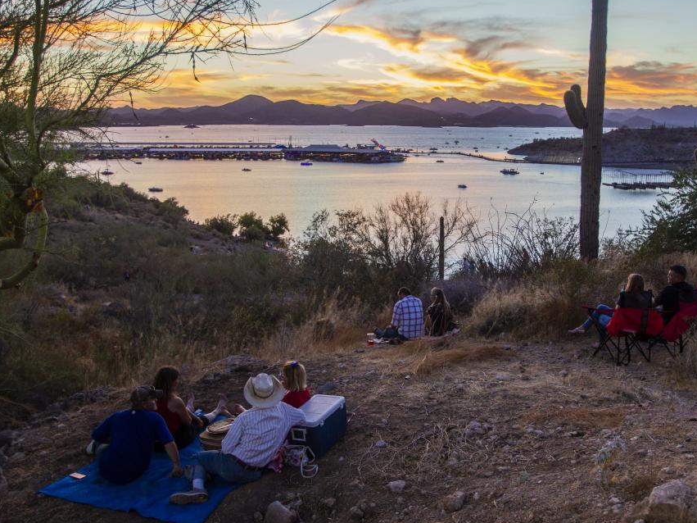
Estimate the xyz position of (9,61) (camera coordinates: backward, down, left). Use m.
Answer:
(-3.40, -0.95, 1.60)

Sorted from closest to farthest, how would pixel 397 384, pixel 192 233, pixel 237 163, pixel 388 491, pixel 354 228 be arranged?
1. pixel 388 491
2. pixel 397 384
3. pixel 354 228
4. pixel 192 233
5. pixel 237 163

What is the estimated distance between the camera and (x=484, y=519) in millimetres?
4092

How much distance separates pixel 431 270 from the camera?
16884 millimetres

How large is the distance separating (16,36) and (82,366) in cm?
651

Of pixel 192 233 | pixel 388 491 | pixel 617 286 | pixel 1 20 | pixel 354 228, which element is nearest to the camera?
pixel 1 20

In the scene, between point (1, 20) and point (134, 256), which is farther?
point (134, 256)

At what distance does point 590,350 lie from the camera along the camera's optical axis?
8232 mm

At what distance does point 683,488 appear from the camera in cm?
352

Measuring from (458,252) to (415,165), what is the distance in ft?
158

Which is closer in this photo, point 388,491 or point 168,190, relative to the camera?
point 388,491

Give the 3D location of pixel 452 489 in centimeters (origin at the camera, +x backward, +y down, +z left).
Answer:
(-459, 150, -69)

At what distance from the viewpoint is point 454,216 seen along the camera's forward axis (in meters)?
17.1

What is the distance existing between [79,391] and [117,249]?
13.4 metres

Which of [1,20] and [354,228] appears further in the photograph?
[354,228]

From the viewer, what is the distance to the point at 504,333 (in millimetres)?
9358

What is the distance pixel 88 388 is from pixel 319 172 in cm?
4939

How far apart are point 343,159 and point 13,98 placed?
72367 millimetres

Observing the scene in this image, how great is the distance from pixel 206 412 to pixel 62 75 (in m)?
3.98

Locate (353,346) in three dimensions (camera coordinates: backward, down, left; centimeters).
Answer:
(-991, 120, -8)

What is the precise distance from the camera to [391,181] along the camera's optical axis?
143ft

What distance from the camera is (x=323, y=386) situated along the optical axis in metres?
7.10

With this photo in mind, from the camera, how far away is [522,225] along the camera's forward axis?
49.2 ft
